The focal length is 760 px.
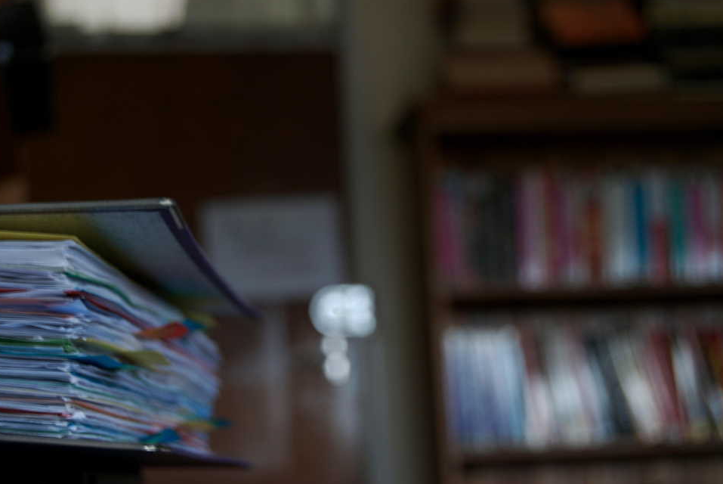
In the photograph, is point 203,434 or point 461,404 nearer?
point 203,434

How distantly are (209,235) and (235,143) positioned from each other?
10.9 inches

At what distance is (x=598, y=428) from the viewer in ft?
6.13

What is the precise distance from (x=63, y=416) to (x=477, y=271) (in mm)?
1518

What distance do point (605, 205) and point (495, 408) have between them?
598 millimetres

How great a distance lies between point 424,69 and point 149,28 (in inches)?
31.8

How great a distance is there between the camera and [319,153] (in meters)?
2.19

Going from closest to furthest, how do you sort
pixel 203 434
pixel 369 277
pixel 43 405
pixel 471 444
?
pixel 43 405
pixel 203 434
pixel 471 444
pixel 369 277

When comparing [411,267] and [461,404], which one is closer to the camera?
[461,404]

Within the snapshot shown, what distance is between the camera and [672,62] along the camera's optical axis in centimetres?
199

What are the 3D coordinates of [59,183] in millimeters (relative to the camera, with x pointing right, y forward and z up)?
(-832, 2079, 161)

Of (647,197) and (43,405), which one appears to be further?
(647,197)

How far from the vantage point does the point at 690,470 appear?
208 cm

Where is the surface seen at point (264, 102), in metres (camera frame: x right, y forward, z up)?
(-0.28, 2.20, 0.40)

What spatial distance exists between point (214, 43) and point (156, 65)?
181 mm

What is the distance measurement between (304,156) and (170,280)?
5.28 ft

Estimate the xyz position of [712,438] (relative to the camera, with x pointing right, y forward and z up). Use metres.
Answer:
(0.86, 1.87, -0.48)

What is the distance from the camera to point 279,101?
2200 millimetres

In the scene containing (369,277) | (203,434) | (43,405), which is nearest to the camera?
(43,405)

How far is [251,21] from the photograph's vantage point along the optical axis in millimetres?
2213

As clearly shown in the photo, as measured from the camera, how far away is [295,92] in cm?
220

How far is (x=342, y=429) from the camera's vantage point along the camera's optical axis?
2.06 meters

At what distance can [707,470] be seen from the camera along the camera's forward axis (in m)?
2.07
